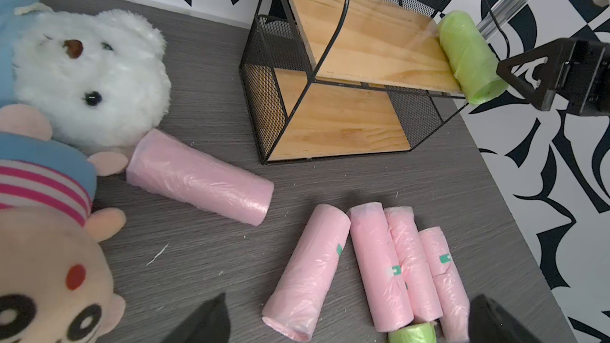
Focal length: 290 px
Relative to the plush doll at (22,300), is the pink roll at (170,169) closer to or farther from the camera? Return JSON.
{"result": "farther"}
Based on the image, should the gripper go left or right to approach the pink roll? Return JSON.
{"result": "left"}
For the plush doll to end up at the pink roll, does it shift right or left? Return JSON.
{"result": "right"}
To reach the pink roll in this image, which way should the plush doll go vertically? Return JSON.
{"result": "up"}
